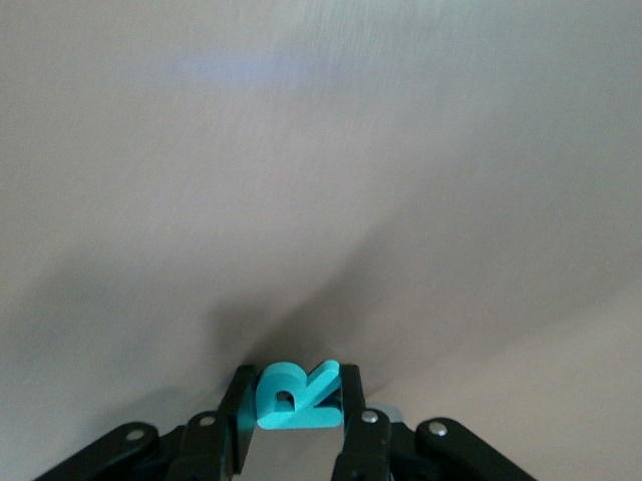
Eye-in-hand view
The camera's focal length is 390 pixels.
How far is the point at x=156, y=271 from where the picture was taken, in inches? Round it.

about 6in

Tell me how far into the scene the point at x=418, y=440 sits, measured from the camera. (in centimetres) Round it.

about 11cm

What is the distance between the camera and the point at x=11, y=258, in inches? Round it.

about 6in

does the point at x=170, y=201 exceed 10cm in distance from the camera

yes

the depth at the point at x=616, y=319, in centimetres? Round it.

about 17cm

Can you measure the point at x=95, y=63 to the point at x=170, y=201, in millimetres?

about 52mm

